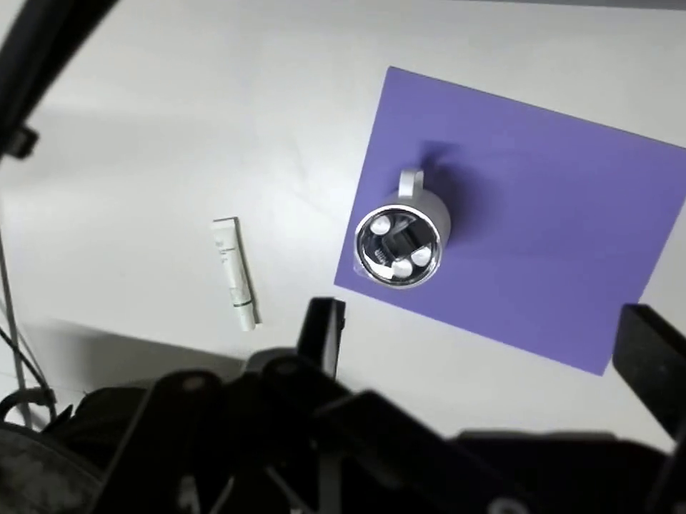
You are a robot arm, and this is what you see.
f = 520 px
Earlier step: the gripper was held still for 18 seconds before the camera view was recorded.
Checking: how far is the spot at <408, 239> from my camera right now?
0.500 metres
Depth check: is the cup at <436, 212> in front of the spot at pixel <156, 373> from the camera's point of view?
yes
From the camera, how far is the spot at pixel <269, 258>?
0.657 metres
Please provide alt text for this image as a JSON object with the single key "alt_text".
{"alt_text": "Overhead view of a tabletop with a handled container on a coloured sheet, a slim item to its left, and black gripper parts in the foreground."}
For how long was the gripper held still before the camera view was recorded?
The gripper was held still for 18 seconds.
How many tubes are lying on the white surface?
There is one tube on the white surface.
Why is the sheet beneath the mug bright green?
It is purple, not green.
